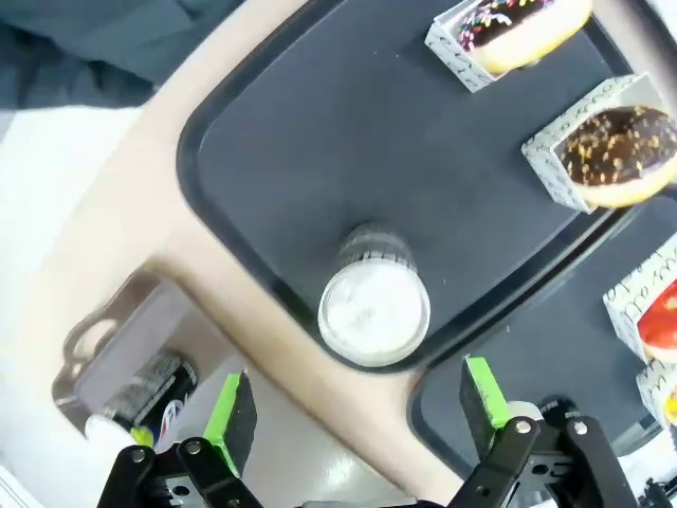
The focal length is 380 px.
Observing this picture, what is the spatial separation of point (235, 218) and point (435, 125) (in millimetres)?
163

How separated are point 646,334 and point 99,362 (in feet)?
1.68

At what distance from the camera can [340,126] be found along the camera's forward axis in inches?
10.14

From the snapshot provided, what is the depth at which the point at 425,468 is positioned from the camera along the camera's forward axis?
34.8 cm

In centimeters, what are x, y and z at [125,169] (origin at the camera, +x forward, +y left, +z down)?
(28.4, 18.0, -7.5)

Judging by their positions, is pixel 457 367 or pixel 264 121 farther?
pixel 457 367

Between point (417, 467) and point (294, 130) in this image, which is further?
point (417, 467)

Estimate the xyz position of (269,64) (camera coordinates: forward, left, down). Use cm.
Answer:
(24.7, 4.9, -14.0)

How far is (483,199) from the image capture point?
264 millimetres

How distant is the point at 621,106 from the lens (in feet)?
0.63

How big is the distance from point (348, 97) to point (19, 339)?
0.48 m

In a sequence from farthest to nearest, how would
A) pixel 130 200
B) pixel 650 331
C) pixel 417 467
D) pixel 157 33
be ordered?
1. pixel 417 467
2. pixel 130 200
3. pixel 157 33
4. pixel 650 331

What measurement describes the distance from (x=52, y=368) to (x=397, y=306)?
445mm

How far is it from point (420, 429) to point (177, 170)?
1.002 ft

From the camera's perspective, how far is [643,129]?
0.16m

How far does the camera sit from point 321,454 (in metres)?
0.35

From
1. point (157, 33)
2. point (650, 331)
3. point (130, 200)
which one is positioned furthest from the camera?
point (130, 200)

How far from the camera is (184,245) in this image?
298 mm

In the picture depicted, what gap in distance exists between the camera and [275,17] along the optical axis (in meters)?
0.24

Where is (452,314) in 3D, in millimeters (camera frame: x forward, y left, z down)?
(293, -90, 44)

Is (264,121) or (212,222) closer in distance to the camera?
(264,121)

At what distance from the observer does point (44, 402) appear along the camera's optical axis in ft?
1.29

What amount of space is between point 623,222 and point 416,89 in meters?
0.20
